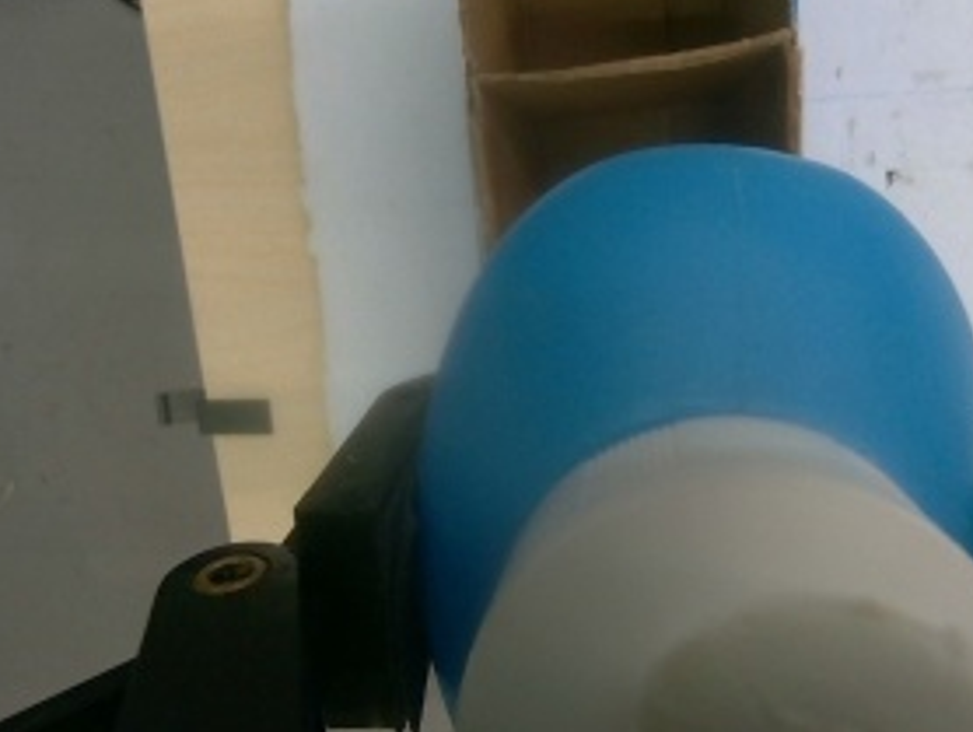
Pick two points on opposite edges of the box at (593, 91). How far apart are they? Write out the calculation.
Physical size ≈ 9.6 cm
Opposite edges: (469, 102), (796, 73)
Apparent size = √((796 - 469)² + (102 - 73)²) = 328 px
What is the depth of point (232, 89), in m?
0.393
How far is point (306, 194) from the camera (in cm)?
39.8
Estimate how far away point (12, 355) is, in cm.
101.6
